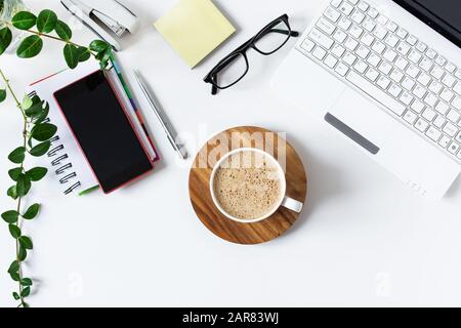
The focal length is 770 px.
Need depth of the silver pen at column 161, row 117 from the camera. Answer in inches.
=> 40.0
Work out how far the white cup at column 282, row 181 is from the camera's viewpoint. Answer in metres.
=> 0.952
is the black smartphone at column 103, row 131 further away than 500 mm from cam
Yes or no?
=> yes
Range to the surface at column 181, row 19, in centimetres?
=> 101.5
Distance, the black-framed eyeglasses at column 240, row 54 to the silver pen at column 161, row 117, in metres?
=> 0.132
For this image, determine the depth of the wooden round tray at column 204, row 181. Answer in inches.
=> 39.4
